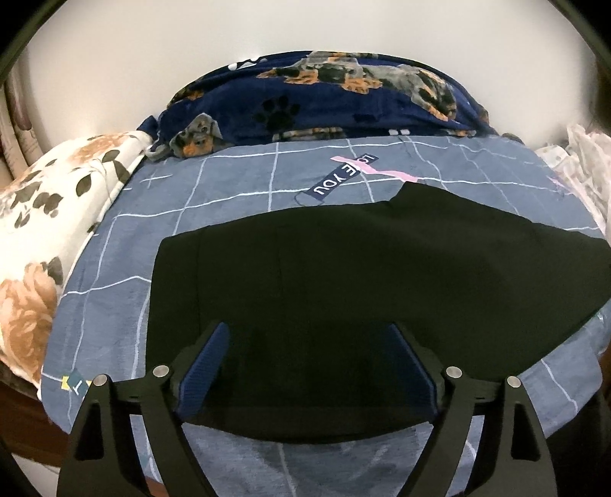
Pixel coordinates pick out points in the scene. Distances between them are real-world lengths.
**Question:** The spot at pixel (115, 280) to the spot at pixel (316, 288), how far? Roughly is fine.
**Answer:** Approx. 0.24 m

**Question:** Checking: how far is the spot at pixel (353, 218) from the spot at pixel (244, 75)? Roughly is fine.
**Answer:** Approx. 0.41 m

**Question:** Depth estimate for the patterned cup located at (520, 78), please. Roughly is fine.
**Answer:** Can't see any patterned cup

